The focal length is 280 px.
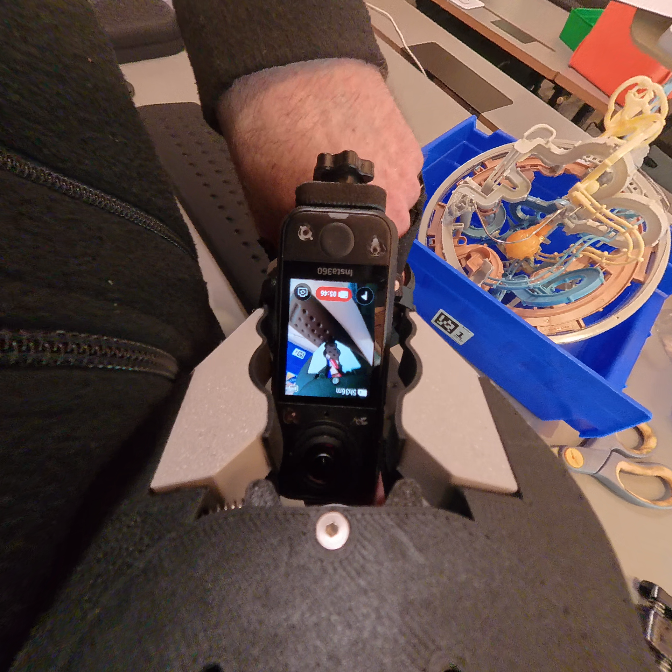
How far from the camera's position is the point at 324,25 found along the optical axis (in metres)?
0.12

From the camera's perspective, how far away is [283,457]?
0.11 metres

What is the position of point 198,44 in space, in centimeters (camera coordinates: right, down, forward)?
(-6.0, -12.8, 12.4)

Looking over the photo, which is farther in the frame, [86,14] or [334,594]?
[86,14]

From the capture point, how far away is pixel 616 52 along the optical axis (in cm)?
119.1

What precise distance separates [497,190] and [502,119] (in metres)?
0.40

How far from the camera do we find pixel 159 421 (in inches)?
2.91

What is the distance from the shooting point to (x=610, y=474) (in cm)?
25.9

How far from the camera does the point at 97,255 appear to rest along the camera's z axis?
0.265 ft

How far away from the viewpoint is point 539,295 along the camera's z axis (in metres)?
0.24

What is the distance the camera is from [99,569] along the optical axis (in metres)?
0.05

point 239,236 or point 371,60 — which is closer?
point 371,60

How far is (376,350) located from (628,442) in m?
0.35

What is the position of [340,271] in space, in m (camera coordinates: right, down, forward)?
(0.002, -0.024, 0.105)

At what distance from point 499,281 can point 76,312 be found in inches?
11.35

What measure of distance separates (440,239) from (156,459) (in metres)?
0.30

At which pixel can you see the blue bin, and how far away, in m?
(527, 371), 0.252 m

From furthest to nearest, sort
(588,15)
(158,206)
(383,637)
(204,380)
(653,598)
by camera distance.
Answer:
(588,15) → (653,598) → (158,206) → (204,380) → (383,637)

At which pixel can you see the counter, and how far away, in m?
[429,91], 0.543 m
